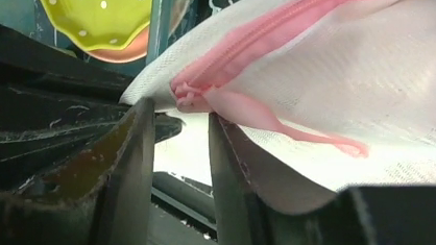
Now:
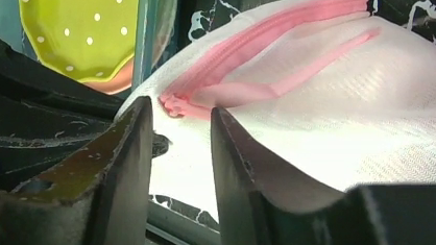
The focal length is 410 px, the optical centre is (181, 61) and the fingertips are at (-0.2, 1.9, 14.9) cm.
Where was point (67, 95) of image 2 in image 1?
[64, 75]
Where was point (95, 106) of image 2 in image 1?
[97, 87]
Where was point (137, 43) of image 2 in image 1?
[153, 11]
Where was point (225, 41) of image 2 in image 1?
[252, 22]
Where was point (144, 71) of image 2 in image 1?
[160, 40]
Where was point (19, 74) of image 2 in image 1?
[6, 53]
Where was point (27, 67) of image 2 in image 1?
[17, 44]
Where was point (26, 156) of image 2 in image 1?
[20, 146]
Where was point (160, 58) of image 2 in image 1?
[177, 27]
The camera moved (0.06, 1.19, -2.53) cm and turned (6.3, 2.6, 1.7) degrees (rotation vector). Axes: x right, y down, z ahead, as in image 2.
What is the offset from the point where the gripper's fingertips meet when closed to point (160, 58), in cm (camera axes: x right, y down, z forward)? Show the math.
Same point in image 1: (177, 27)
Lens distortion: small, but there's too little parallax to triangulate reliably
Estimated depth ≈ 37.6 cm
Right of the camera = (x - centre x) * depth / focal length = (160 - 181) * 37.6 / 410 = -1.9 cm
Down from the camera = (y - centre y) * depth / focal length = (58 - 61) * 37.6 / 410 = -0.3 cm
From the fingertips = (right, down, depth) - fingertips = (-1.9, -0.3, 37.6) - (-0.2, 1.9, 14.9) = (-1.7, -2.2, 22.7) cm
Between the fingers? no
